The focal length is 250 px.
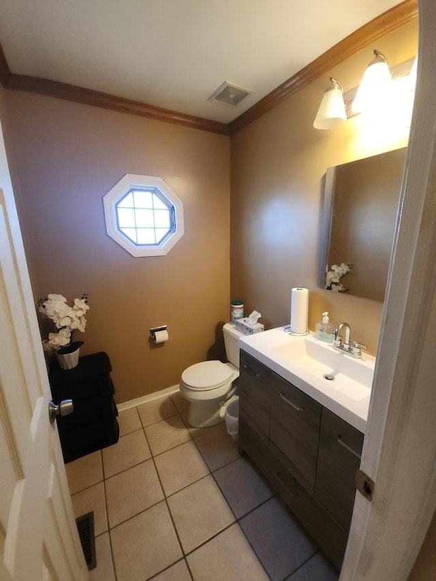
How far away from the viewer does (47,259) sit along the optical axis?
1.72 metres

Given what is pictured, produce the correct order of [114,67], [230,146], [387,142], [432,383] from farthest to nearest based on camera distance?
[230,146], [114,67], [387,142], [432,383]

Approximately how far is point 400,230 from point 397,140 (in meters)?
1.06

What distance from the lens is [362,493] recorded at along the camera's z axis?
1.75 feet

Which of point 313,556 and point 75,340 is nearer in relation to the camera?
point 313,556

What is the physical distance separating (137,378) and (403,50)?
2679 mm

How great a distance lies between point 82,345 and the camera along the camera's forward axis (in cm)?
189

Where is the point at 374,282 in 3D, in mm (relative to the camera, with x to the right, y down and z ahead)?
(814, -43, 1277)

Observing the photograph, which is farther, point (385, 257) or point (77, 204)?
point (77, 204)

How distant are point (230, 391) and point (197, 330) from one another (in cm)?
67

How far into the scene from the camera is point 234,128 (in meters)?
2.12

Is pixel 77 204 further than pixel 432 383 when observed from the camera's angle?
Yes

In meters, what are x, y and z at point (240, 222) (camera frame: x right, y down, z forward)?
(0.21, -0.62, 2.23)

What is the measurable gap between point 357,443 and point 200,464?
3.82 feet

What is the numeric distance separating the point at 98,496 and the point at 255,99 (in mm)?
2835

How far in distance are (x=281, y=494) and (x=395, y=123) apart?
1.96 metres

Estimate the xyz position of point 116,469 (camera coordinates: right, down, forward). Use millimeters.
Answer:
(-681, 1207, 1652)

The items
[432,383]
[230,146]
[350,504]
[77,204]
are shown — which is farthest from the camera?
[230,146]

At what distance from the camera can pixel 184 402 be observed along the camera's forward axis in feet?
7.39

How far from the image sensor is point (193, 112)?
6.33 ft

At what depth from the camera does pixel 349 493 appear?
0.96 metres

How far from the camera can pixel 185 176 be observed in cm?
210

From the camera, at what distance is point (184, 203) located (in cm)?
212
